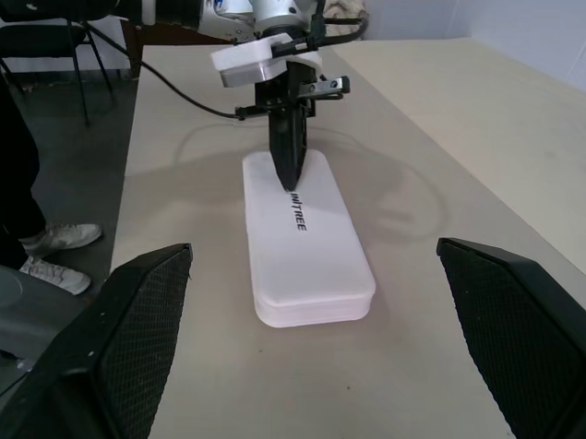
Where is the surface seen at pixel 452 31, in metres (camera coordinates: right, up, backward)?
(0.389, 0.458, -0.884)

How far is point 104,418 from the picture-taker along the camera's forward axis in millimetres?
57

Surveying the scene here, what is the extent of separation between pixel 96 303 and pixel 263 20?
0.304 m

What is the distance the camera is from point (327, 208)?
1.032 ft

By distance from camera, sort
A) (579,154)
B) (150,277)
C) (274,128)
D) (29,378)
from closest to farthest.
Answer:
(29,378), (150,277), (274,128), (579,154)

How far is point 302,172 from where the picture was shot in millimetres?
351

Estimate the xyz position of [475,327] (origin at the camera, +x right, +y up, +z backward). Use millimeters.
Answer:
(42, -25, -84)

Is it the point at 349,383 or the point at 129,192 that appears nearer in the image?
the point at 349,383

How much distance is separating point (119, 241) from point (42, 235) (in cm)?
103.1

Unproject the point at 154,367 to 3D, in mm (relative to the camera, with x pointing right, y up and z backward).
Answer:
(-28, -30, -73)

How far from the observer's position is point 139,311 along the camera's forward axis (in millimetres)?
67

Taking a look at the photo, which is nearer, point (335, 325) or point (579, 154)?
point (335, 325)

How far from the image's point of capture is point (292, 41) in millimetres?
280

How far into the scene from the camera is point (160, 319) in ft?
0.252

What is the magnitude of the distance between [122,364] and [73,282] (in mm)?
1191

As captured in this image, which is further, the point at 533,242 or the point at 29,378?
the point at 533,242

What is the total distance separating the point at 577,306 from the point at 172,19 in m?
0.377

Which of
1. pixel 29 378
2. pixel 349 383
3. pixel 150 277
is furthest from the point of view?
pixel 349 383

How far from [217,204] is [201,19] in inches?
6.83

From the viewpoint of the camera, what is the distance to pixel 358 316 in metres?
0.263

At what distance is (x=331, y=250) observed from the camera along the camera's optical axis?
279 mm

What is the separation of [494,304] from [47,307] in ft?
1.716

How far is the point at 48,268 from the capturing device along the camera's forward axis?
1.049 metres
